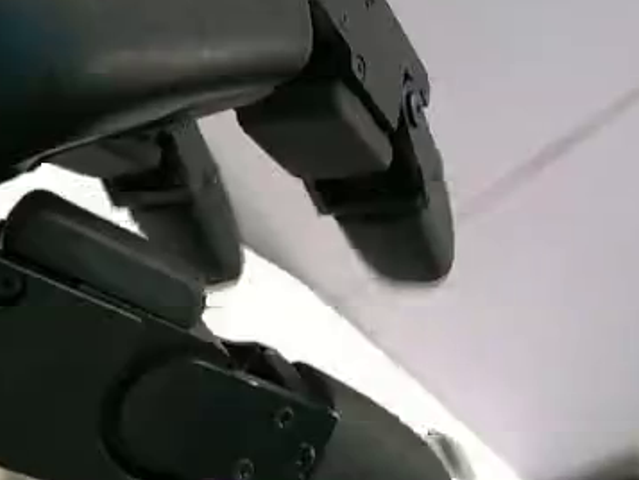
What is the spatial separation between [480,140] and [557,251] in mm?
131

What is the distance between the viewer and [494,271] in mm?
631

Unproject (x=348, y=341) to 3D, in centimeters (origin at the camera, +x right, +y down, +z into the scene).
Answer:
(2.5, 8.7, 60.7)

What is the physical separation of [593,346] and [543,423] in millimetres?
107

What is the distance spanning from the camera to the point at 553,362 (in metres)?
0.684

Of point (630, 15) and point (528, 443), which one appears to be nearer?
point (630, 15)

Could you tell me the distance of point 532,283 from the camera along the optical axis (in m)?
0.637

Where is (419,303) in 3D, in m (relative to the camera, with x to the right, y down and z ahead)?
(0.092, 0.059, 0.653)

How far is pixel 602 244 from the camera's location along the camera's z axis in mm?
612

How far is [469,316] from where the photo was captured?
65.8 centimetres

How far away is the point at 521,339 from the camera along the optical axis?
0.669 meters

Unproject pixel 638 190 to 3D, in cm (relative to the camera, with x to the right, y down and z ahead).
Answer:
(26.4, -4.1, 58.3)

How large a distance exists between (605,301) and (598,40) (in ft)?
0.811

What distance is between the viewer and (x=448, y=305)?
652 mm

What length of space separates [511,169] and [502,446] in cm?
32.1

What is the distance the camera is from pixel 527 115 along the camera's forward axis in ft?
1.808

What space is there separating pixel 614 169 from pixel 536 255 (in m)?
0.099

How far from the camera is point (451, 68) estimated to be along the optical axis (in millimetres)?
534

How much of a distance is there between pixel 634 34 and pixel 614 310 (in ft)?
0.850
